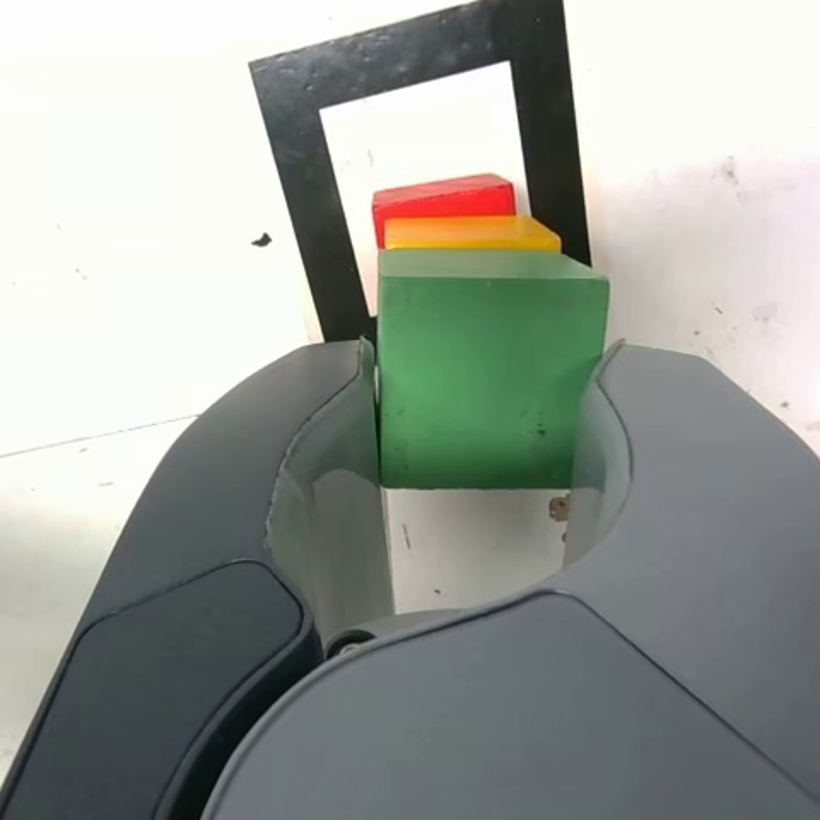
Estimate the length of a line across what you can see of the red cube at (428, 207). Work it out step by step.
Physical size ~ 3.8 cm
Edges: (375, 221), (511, 186)
Size in pixels = sqrt((511 - 375)**2 + (221 - 186)**2) = 140 px
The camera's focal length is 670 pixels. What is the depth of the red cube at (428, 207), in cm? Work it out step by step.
Depth = focal length * physical size / size in pixels = 670 * 3.8 / 140 = 18.2 cm
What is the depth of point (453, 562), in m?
0.281
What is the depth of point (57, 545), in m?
0.278
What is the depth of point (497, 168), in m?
0.218
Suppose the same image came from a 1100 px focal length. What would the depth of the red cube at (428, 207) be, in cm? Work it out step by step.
Depth = focal length * physical size / size in pixels = 1100 * 3.8 / 140 = 29.9 cm
